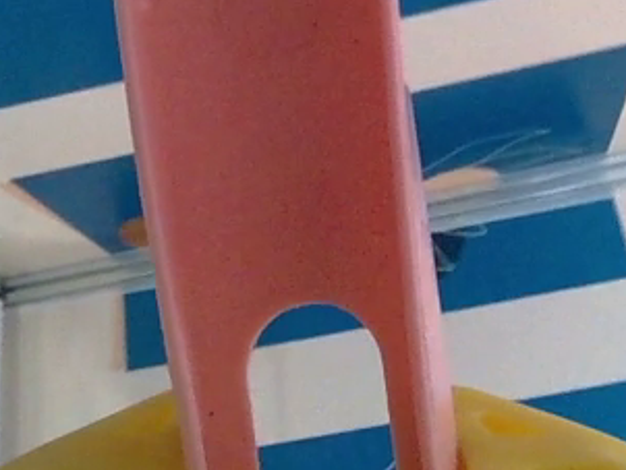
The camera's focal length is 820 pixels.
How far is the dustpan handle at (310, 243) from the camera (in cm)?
7.6
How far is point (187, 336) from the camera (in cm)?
7.7
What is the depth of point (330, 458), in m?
0.909
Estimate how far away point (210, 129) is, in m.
0.078
